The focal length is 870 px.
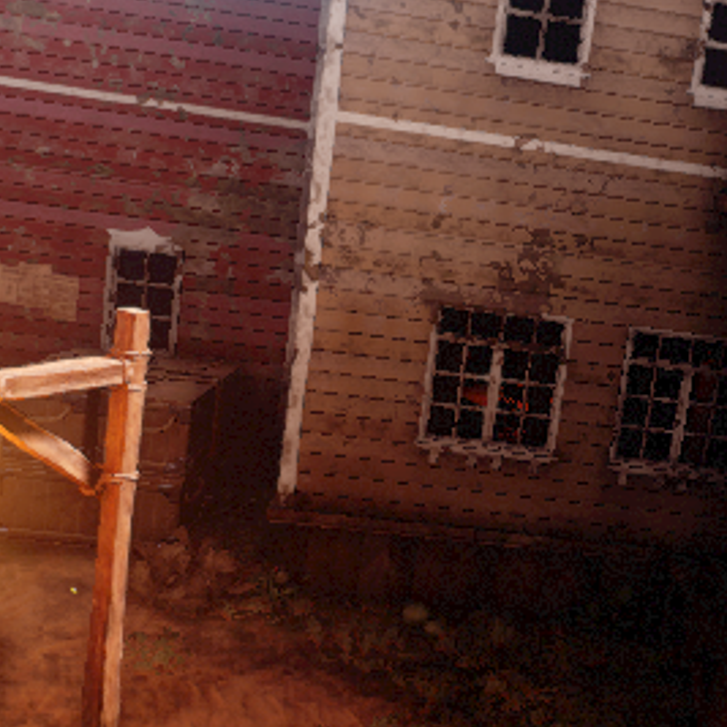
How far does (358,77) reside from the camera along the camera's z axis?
27.8 feet

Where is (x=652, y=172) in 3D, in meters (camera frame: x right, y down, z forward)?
(2.91, -1.92, 8.27)

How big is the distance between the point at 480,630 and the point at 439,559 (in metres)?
0.85

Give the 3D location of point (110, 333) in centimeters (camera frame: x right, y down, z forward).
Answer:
(-318, -44, 1239)

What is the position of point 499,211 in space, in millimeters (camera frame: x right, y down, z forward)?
(1395, -1538, 8550)

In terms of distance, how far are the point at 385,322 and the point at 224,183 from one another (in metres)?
3.98

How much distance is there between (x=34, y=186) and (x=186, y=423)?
4.11m

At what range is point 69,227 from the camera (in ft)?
39.9

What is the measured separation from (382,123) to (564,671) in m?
5.56

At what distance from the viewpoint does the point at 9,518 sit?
1069cm

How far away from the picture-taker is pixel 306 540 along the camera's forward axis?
9.59 meters

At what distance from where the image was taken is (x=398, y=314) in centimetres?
888

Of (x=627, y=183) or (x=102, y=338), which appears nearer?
(x=627, y=183)

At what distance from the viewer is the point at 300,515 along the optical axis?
30.5ft

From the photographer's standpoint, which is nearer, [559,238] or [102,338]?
[559,238]

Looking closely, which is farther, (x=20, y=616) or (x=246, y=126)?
(x=246, y=126)

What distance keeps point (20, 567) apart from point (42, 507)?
0.78m

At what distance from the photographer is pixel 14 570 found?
32.8 ft

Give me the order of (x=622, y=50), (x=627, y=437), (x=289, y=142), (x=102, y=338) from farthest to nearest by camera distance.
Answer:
(x=102, y=338)
(x=289, y=142)
(x=627, y=437)
(x=622, y=50)

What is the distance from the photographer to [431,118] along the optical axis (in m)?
8.47

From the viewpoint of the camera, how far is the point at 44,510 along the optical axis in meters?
10.6

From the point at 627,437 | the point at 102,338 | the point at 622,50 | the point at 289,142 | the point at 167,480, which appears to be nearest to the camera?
the point at 622,50

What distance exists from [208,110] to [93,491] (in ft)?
21.8
